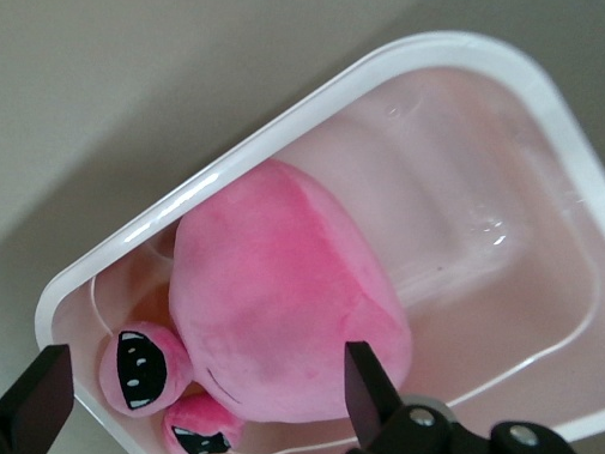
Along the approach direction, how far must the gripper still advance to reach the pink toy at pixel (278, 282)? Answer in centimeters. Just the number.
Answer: 9.4
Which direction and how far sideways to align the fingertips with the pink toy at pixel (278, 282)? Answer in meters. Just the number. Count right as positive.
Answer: 0.033
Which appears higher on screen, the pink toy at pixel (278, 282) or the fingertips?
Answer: the pink toy at pixel (278, 282)
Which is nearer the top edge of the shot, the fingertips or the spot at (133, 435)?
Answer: the fingertips
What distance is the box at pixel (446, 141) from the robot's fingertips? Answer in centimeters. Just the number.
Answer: 24.2
